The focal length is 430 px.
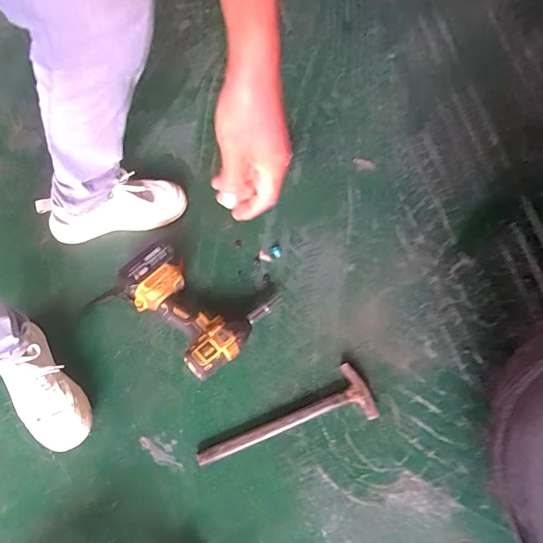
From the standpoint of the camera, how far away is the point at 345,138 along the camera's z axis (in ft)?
3.36

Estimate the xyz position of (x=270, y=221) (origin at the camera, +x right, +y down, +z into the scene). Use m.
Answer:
(-0.011, -0.092, 0.908)

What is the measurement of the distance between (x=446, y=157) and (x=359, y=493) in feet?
2.31

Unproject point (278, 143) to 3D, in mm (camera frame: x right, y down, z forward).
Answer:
(2, -108, 406)

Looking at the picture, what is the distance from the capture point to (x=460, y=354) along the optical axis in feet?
2.56

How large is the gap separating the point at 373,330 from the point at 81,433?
0.53 meters

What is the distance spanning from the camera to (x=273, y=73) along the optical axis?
38.8 cm

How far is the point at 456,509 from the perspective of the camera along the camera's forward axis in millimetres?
654

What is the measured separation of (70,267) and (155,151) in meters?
0.34

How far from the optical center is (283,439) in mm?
684

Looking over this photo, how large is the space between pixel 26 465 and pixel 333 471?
50.6cm

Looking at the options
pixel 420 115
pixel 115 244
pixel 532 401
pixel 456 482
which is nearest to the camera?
pixel 532 401

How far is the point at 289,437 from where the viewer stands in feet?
2.25

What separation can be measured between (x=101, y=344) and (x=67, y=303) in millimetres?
115

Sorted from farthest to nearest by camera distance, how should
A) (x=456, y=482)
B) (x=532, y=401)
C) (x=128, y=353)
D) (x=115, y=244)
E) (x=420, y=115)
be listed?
(x=420, y=115) → (x=115, y=244) → (x=128, y=353) → (x=456, y=482) → (x=532, y=401)

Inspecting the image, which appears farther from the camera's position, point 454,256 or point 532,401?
point 454,256

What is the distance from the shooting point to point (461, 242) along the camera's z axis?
2.933 feet

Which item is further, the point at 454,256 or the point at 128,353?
the point at 454,256

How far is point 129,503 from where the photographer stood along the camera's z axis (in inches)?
24.01

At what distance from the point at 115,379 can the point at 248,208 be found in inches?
17.26

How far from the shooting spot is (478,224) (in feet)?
2.99

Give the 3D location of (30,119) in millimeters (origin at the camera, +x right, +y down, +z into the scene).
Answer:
(-584, -358, 1028)

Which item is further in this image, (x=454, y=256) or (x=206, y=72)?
(x=206, y=72)
